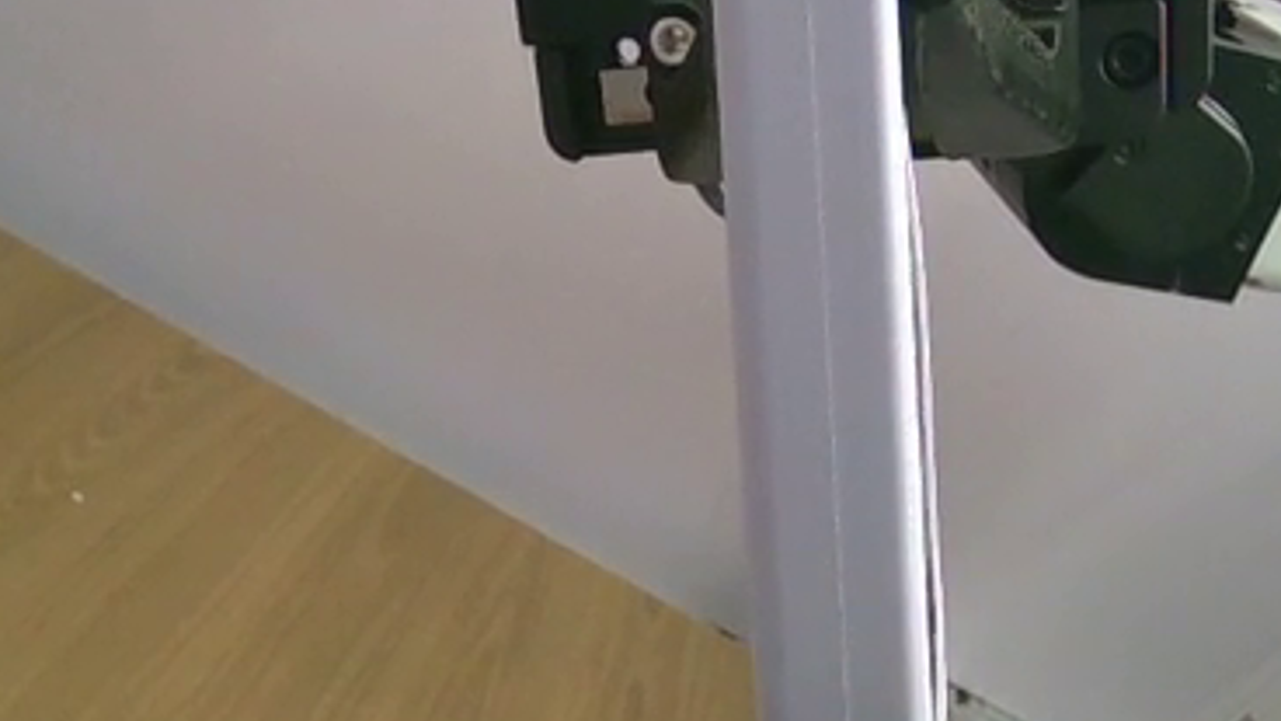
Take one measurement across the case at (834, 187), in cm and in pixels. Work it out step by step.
Actual size ≈ 1.2 cm
Opposite edges: (725, 195), (912, 183)
Size in pixels = sqrt((912 - 725)^2 + (195 - 183)^2) = 187 px
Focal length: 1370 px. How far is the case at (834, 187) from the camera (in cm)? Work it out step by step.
Distance from the camera = focal length * actual size / size in pixels = 1370 * 1.2 / 187 = 8.8 cm
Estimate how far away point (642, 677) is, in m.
0.688
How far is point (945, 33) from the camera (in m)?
0.144
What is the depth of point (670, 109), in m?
0.208
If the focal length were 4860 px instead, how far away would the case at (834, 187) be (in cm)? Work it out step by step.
Distance from the camera = focal length * actual size / size in pixels = 4860 * 1.2 / 187 = 31.2 cm
